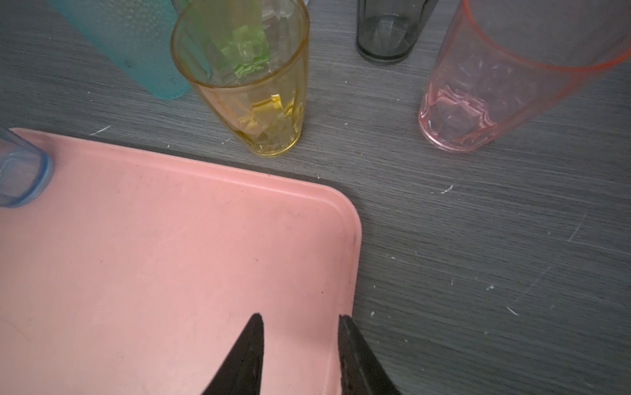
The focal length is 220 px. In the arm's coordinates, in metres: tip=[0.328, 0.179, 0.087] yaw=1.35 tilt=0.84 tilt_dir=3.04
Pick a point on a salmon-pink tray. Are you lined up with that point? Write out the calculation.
Salmon-pink tray: at (156, 246)
Where the gripper would land if it went straight down: (314, 309)
Error right in the picture ~ -0.132 m
Error up in the picture ~ 0.045 m
Picture right, in the arm's axes = (cos(yaw), sin(yaw)) = (cos(1.35), sin(1.35)) = (0.219, 0.976)
Picture up, in the arm's axes = (-sin(yaw), cos(yaw)) = (-0.976, 0.219)
Move = error right * picture right + error up * picture up = -0.132 * (0.219, 0.976) + 0.045 * (-0.976, 0.219) = (-0.073, -0.119) m
Goal = tip + move = (0.328, 0.179) + (-0.073, -0.119) = (0.255, 0.060) m
Distance to move = sqrt((-0.073)**2 + (-0.119)**2) = 0.140 m
Lined up (within 0.02 m)? 0.140 >= 0.02, so no
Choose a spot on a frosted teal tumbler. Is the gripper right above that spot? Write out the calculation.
Frosted teal tumbler: at (128, 28)
Where the gripper would land if it went straight down: (314, 309)
Error right in the picture ~ -0.128 m
Error up in the picture ~ 0.183 m
Picture right, in the arm's axes = (cos(yaw), sin(yaw)) = (cos(1.35), sin(1.35)) = (0.219, 0.976)
Picture up, in the arm's axes = (-sin(yaw), cos(yaw)) = (-0.976, 0.219)
Move = error right * picture right + error up * picture up = -0.128 * (0.219, 0.976) + 0.183 * (-0.976, 0.219) = (-0.207, -0.085) m
Goal = tip + move = (0.328, 0.179) + (-0.207, -0.085) = (0.121, 0.094) m
Distance to move = sqrt((-0.207)**2 + (-0.085)**2) = 0.224 m
Lined up (within 0.02 m)? 0.224 >= 0.02, so no
